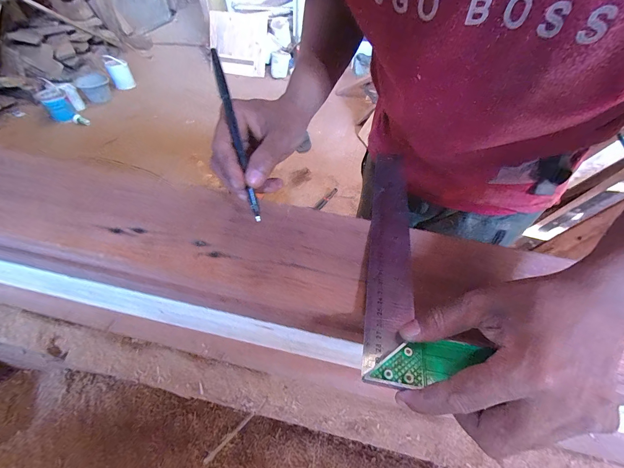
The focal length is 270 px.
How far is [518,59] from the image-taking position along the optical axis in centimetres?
18.3

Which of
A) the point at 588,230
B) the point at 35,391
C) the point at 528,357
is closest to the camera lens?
the point at 528,357

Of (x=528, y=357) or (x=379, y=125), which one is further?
(x=379, y=125)

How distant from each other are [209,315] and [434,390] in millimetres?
251

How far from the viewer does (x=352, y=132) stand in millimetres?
1994

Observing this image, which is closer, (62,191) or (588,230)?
(62,191)

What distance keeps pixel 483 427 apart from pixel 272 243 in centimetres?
21.3

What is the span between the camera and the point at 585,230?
1.026 metres

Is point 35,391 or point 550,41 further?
point 35,391

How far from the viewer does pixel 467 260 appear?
27.2cm

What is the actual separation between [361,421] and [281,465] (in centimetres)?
23.7

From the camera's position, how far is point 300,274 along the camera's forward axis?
255 mm

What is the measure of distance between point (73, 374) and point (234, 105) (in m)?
0.836

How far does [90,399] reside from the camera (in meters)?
0.682

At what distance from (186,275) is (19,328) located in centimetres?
45.3

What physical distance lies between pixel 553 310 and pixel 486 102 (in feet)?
0.551

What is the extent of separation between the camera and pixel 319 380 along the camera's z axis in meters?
0.380

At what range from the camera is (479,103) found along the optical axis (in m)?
0.229

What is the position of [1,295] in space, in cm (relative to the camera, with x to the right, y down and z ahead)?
(-50.4, 10.0, 43.4)

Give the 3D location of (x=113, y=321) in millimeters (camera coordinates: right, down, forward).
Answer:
(-305, 134, 412)

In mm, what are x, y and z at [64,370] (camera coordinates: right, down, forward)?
(-623, 345, 673)

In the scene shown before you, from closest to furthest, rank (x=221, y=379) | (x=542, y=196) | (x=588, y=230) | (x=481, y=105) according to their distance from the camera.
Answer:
(x=481, y=105)
(x=542, y=196)
(x=221, y=379)
(x=588, y=230)

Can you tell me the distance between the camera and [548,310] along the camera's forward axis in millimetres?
168
